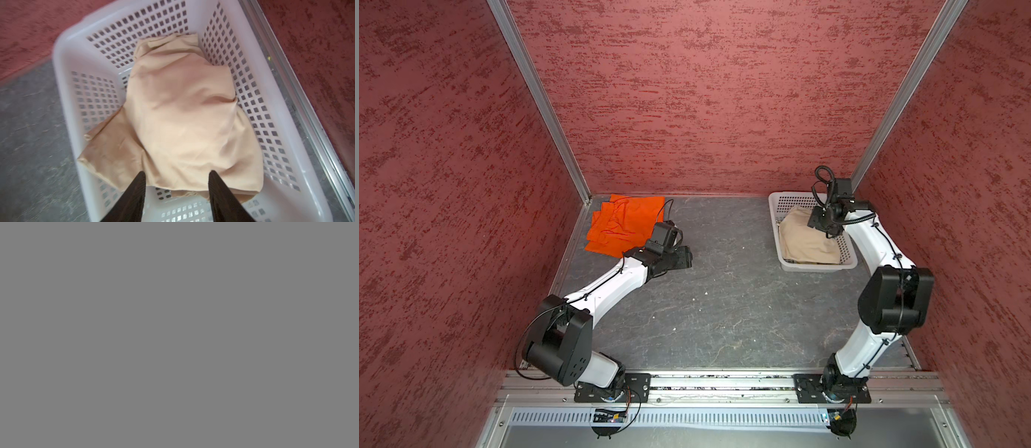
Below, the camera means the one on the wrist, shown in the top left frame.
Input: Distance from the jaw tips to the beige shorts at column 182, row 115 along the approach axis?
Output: About 95 millimeters
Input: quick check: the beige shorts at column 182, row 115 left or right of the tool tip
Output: Right
